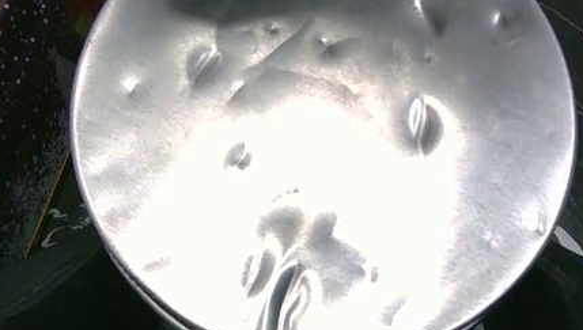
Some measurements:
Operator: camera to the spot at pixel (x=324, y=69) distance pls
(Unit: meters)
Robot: 0.094 metres
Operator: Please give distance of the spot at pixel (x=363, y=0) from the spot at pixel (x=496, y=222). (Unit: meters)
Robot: 0.042 metres
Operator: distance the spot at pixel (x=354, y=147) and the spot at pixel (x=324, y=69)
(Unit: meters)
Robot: 0.014 metres
